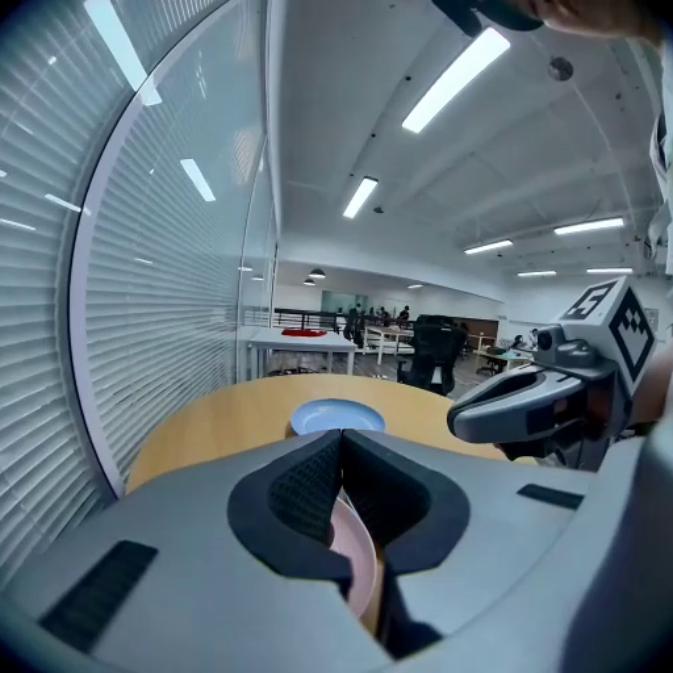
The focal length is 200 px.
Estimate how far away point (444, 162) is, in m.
2.46
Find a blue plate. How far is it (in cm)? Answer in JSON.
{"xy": [337, 418], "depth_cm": 54.2}
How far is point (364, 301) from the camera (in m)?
6.16
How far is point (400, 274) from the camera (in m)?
5.09
